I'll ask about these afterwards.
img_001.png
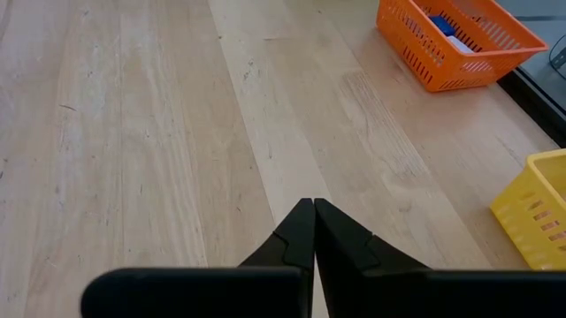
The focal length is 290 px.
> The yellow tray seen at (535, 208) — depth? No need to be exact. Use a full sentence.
The range from the camera to the yellow tray seen at (535, 208) is 186 mm.
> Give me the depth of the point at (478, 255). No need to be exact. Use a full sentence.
The point at (478, 255) sits 204 mm from the camera.
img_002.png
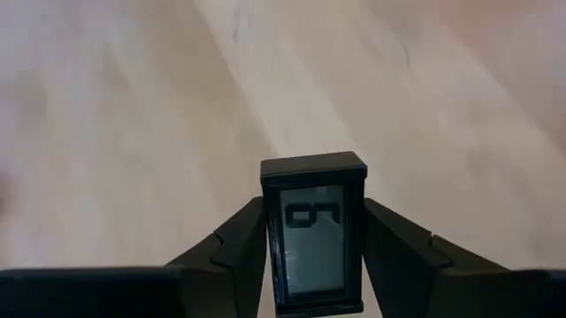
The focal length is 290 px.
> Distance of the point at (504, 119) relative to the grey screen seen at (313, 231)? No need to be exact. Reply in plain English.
Straight-line distance, the grey screen seen at (313, 231) to the point at (504, 119): 143 mm.
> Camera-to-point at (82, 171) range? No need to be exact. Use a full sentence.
The range from the camera to the point at (82, 171) is 196 mm.
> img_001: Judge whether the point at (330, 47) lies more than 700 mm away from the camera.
no
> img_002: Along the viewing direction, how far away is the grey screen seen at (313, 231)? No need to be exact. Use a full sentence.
The depth of the grey screen seen at (313, 231) is 98 mm.
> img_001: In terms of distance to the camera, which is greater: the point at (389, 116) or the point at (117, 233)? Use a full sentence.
Of the pair the point at (389, 116) and the point at (117, 233), the one farther out is the point at (389, 116).
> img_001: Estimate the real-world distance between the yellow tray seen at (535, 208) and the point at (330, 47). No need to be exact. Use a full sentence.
The yellow tray seen at (535, 208) and the point at (330, 47) are 235 mm apart.
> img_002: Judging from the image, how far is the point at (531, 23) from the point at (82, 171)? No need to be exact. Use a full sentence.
A string stretched from the point at (531, 23) to the point at (82, 171) would measure 310 mm.
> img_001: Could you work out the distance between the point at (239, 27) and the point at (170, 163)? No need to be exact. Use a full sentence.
The point at (239, 27) and the point at (170, 163) sit about 185 mm from each other.
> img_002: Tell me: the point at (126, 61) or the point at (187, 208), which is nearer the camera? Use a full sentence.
In the comparison between the point at (126, 61) and the point at (187, 208), the closer to the camera is the point at (187, 208).
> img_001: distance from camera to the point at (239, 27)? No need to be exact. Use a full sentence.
Measured from the camera, the point at (239, 27) is 314 mm away.
